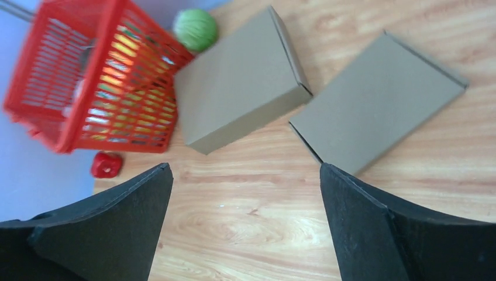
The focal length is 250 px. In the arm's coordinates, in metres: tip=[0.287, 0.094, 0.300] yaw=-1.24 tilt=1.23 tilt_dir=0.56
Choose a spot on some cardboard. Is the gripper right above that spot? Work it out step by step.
Cardboard: pixel (241, 85)
Going straight down, the gripper lands at: (344, 195)
Offset right in the picture: about -0.144 m
Offset up in the picture: about 0.200 m
Picture right, in the arm's axes = (cos(yaw), sin(yaw)) = (cos(-1.24), sin(-1.24)) = (0.325, -0.946)
Picture up, in the arm's axes = (-sin(yaw), cos(yaw)) = (0.946, 0.325)
Move = offset right * picture right + offset up * picture up = -0.144 * (0.325, -0.946) + 0.200 * (0.946, 0.325) = (0.142, 0.201) m
New position = tip + move = (0.287, 0.094) + (0.142, 0.201) = (0.429, 0.295) m
Distance to move = sqrt(0.142^2 + 0.201^2) = 0.246 m
Lined up (within 0.02 m)? 0.246 >= 0.02, so no
